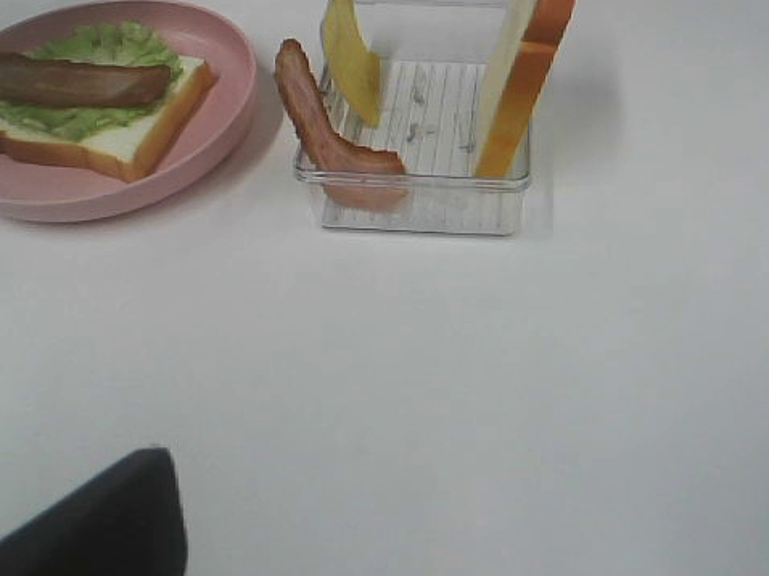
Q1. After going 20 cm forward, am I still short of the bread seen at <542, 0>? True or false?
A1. True.

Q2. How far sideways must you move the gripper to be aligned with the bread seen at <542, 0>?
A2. 1.6 in to the right to line up with the bread seen at <542, 0>.

